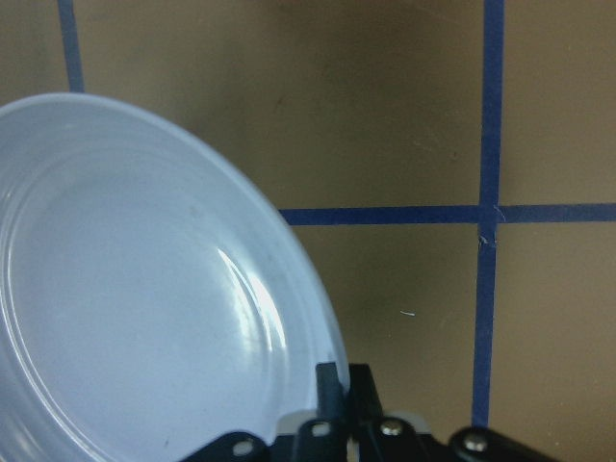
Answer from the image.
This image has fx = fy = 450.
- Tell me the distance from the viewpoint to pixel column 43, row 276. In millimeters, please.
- around 200 millimeters
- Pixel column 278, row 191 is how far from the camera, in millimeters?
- around 263 millimeters
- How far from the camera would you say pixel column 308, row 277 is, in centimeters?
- around 16.2 centimeters
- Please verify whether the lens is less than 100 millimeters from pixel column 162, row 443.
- nope
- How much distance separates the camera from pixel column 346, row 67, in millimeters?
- around 244 millimeters
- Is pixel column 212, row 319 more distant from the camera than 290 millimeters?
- nope
